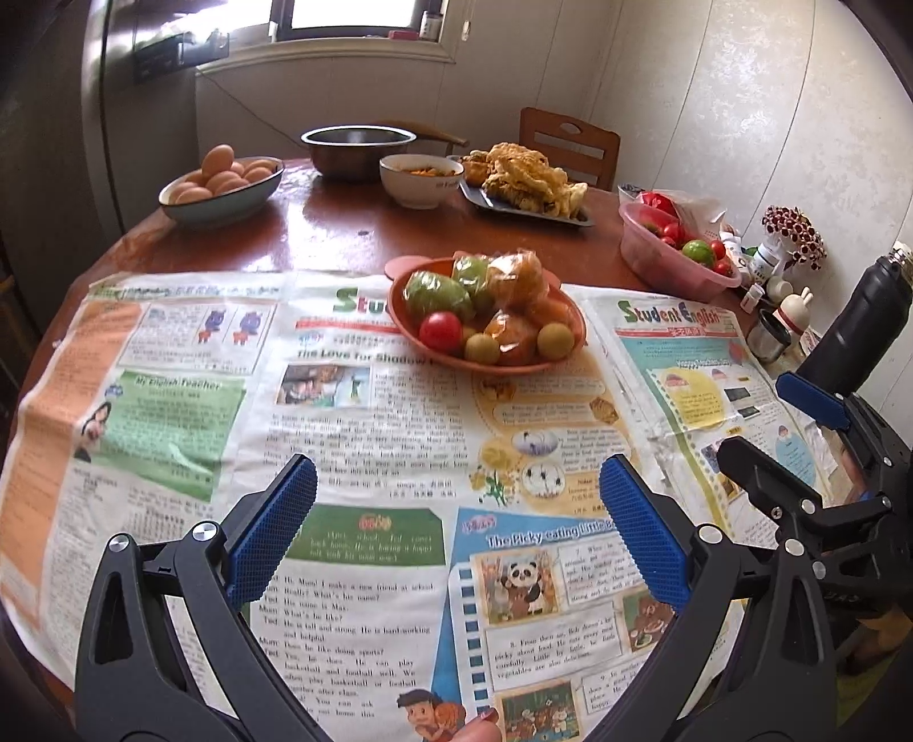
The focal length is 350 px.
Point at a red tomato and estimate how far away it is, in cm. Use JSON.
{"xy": [442, 328], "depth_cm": 21.8}
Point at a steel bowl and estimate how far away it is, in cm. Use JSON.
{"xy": [343, 153], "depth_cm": 41.3}
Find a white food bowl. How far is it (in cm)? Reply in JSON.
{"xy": [413, 192], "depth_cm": 39.5}
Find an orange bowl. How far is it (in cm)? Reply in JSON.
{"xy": [410, 328], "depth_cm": 24.4}
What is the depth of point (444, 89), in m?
0.953
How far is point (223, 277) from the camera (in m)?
0.266
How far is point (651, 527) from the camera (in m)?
0.072
